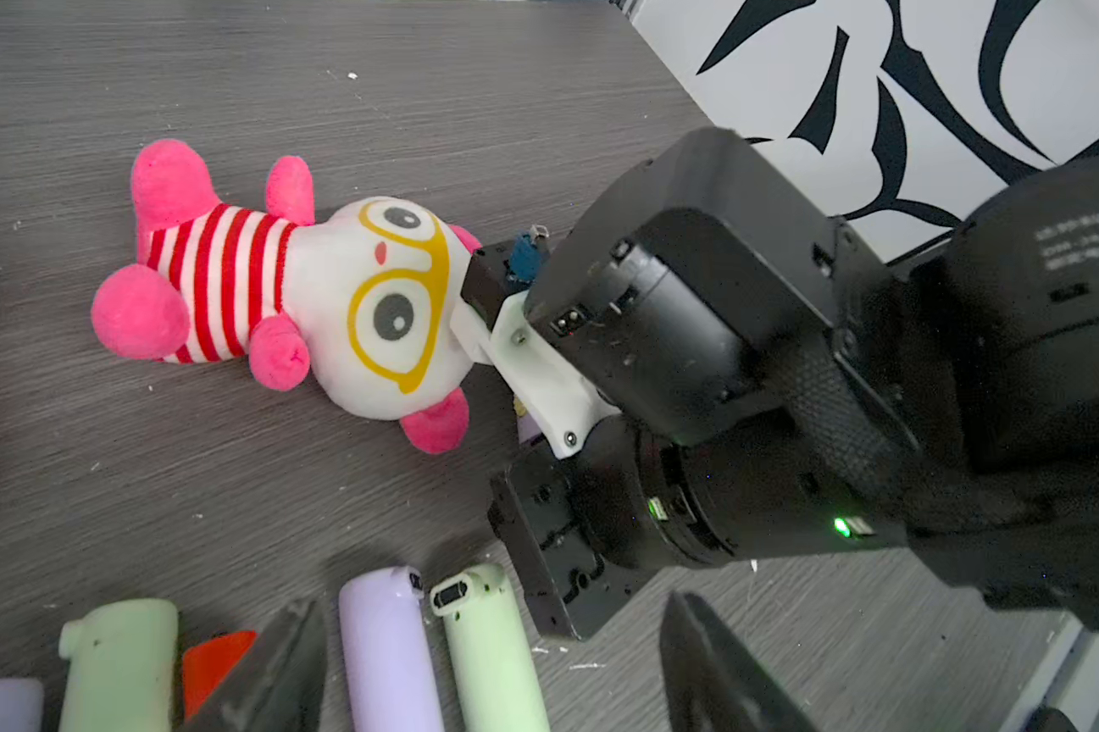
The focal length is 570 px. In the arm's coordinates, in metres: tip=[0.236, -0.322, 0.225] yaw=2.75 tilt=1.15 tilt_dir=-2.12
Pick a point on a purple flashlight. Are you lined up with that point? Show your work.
Purple flashlight: pixel (391, 699)
Where the gripper would land if lowered vertically: (330, 721)
Error right in the image ≈ 0.020 m
Error up in the image ≈ 0.005 m
Image right, in the arm's axes = (cos(yaw), sin(yaw)) = (cos(2.75), sin(2.75)) = (-0.924, 0.382)
Image up, in the arm's axes = (-sin(yaw), cos(yaw)) = (-0.382, -0.924)
Move = error right × image right + error up × image up = 0.020 × (-0.924, 0.382) + 0.005 × (-0.382, -0.924) = (-0.020, 0.003) m
New position = tip + move = (0.236, -0.322) + (-0.020, 0.003) = (0.216, -0.319) m
Length of the move = √((-0.020)² + 0.003²) = 0.02022 m
Lined up (within 0.02 m)? 0.02022 ≥ 0.02, so no
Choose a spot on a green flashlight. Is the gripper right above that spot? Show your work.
Green flashlight: pixel (497, 699)
Where the gripper would land if lowered vertically: (330, 721)
Error right in the image ≈ 0.069 m
Error up in the image ≈ 0.007 m
Image right, in the arm's axes = (cos(yaw), sin(yaw)) = (cos(2.75), sin(2.75)) = (-0.924, 0.382)
Image up, in the arm's axes = (-sin(yaw), cos(yaw)) = (-0.382, -0.924)
Move = error right × image right + error up × image up = 0.069 × (-0.924, 0.382) + 0.007 × (-0.382, -0.924) = (-0.066, 0.020) m
New position = tip + move = (0.236, -0.322) + (-0.066, 0.020) = (0.170, -0.302) m
Length of the move = √((-0.066)² + 0.020²) = 0.069 m
Lined up (within 0.02 m)? 0.069 ≥ 0.02, so no
